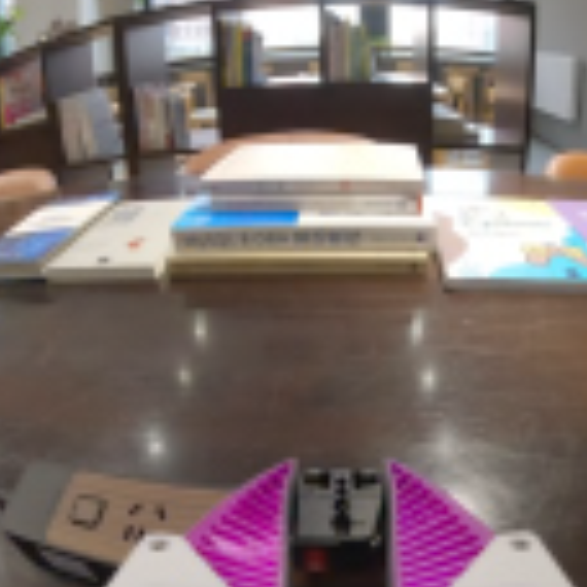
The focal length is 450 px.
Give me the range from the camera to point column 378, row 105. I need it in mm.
about 1446 millimeters
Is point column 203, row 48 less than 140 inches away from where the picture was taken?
nope
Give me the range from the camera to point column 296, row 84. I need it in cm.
about 146.1 centimeters
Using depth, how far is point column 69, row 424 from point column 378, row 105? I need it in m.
about 1.446 meters
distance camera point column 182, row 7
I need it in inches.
about 55.4 inches
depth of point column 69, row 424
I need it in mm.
about 293 millimeters
